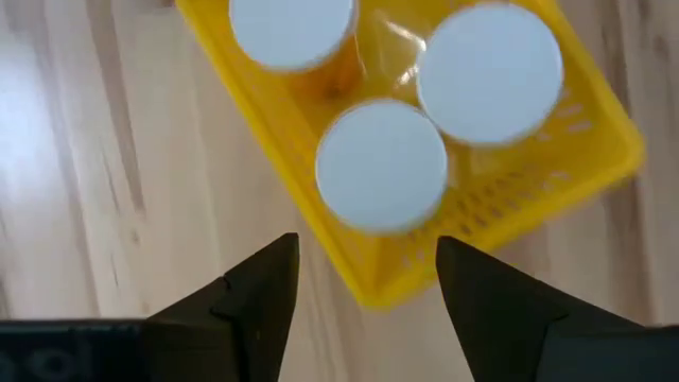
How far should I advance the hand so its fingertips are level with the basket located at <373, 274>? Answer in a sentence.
The approach-axis offset between the TCP and the basket located at <373, 274> is 2.1 cm.
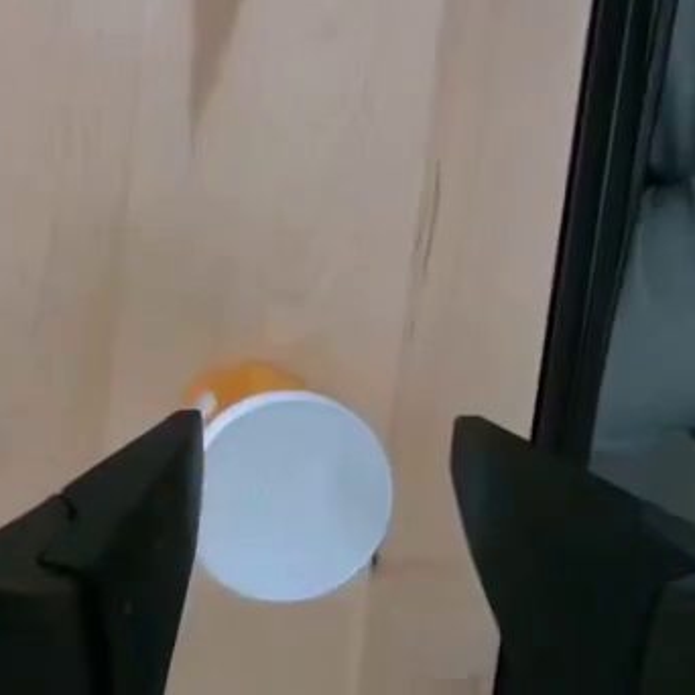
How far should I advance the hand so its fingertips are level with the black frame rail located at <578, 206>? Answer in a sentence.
The approach-axis offset between the TCP and the black frame rail located at <578, 206> is 12.1 cm.
